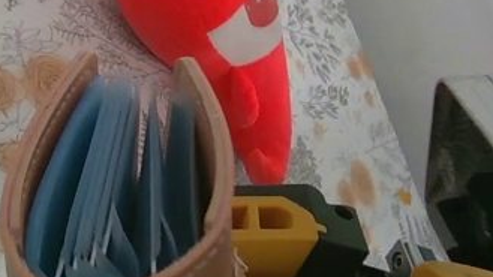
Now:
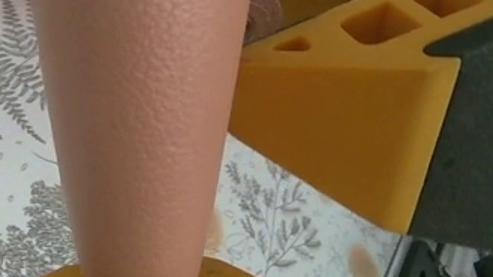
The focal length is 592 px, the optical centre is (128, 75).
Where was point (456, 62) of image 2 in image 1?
out of view
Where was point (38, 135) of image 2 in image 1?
hidden
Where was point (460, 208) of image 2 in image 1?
out of view
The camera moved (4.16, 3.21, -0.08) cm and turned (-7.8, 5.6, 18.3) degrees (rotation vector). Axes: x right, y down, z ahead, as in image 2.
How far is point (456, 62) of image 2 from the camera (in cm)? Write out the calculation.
Same point in image 1: out of view, so can't triangulate
Depth by eye ≈ 8.8 cm
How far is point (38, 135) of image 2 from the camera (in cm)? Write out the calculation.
Same point in image 1: hidden, so can't triangulate
Depth by eye ≈ 35.2 cm
